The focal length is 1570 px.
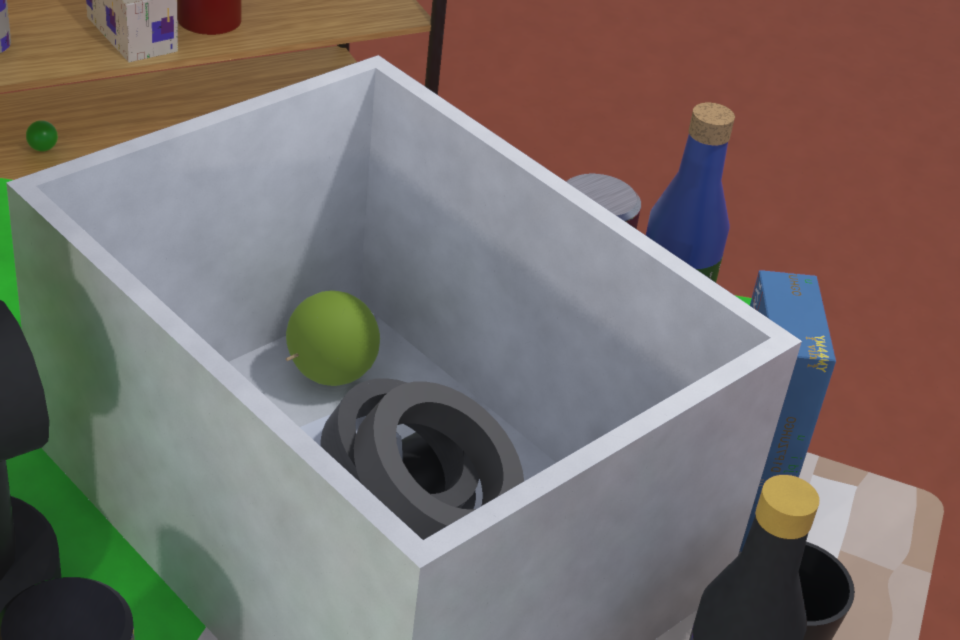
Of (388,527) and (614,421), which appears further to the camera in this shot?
(614,421)

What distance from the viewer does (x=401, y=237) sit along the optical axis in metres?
1.191

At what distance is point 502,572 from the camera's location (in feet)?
2.714

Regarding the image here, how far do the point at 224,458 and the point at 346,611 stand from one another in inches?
4.57

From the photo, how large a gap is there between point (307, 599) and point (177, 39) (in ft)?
3.745

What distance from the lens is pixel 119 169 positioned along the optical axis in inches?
40.12

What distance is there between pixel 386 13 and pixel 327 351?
0.961m

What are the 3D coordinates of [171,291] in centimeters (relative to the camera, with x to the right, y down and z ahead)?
(-21.9, -2.0, 111.3)

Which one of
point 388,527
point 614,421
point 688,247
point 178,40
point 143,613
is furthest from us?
point 178,40

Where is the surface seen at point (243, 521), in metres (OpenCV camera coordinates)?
(-0.136, 0.116, 0.899)

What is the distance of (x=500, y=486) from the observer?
0.953 m

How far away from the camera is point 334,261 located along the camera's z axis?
1220 millimetres

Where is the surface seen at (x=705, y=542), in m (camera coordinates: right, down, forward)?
(0.144, 0.142, 1.000)

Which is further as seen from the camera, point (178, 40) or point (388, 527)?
point (178, 40)

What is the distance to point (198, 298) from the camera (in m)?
1.136

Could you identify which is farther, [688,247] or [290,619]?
[688,247]

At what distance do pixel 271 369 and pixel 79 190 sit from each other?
0.806 feet

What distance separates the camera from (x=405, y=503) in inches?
35.53

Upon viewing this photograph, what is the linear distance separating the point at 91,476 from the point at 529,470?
1.014ft

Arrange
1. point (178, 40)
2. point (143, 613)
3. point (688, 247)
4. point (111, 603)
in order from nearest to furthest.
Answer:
point (111, 603) < point (143, 613) < point (688, 247) < point (178, 40)

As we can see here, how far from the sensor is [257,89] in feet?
7.196

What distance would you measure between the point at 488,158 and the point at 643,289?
0.499 ft

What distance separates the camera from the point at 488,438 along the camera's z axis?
0.972 m
